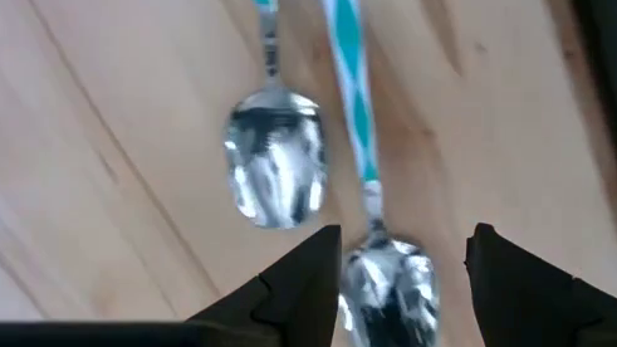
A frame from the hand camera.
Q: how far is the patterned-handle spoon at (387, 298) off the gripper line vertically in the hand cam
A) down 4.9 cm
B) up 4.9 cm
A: A) down 4.9 cm
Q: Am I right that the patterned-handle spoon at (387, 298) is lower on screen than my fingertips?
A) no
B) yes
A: B) yes
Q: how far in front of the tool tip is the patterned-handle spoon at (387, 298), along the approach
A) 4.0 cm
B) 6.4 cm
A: A) 4.0 cm
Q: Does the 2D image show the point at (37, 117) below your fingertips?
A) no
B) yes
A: A) no
